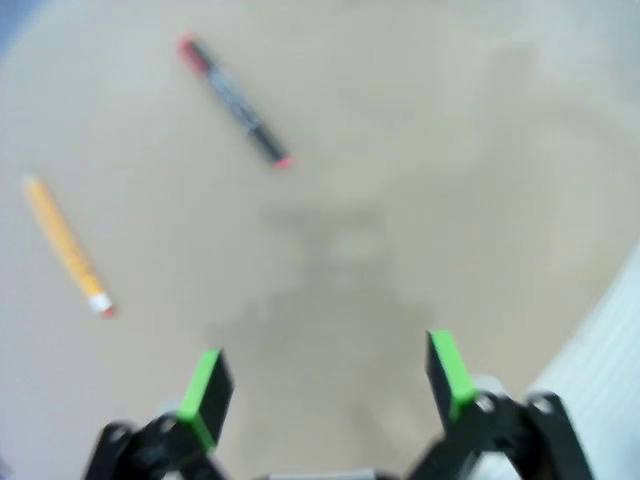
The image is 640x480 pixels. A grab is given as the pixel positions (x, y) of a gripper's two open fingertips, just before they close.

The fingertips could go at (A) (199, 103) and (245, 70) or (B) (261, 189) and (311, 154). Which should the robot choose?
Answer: A

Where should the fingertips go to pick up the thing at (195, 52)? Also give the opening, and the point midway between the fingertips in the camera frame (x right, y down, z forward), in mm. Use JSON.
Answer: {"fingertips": [[212, 110], [248, 82]], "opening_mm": 33, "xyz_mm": [-67, -110, 243]}

